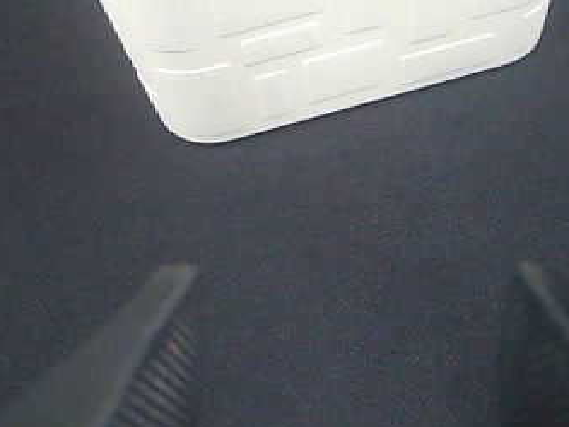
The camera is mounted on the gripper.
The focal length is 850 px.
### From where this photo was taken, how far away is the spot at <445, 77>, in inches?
15.7 inches

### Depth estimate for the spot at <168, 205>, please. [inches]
15.5 inches

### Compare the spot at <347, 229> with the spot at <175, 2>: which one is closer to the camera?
the spot at <175, 2>

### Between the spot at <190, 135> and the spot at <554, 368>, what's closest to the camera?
the spot at <554, 368>

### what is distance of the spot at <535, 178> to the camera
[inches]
14.9 inches

